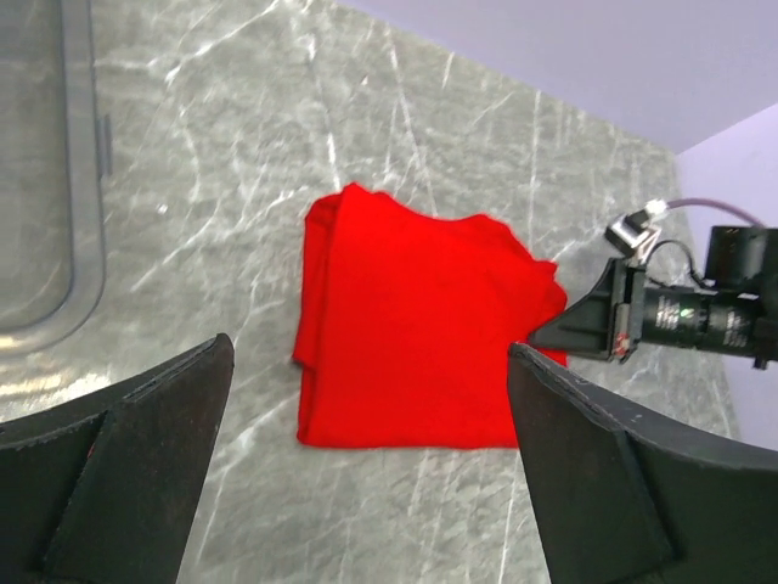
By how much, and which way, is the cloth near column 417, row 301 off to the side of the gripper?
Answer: 3.1 cm right
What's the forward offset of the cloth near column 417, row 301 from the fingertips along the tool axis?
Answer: around 19.2 cm
